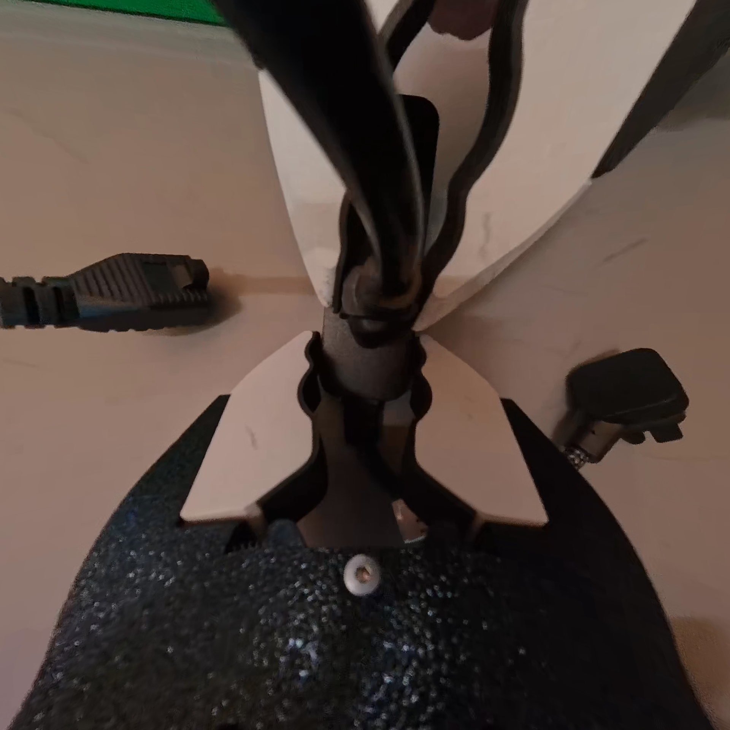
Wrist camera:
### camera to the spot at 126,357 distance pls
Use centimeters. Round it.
15

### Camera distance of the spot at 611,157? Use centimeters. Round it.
6

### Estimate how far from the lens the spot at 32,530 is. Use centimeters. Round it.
14

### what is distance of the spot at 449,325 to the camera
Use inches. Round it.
6

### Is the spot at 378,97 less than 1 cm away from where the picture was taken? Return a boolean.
false

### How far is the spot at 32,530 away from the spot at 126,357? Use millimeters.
85

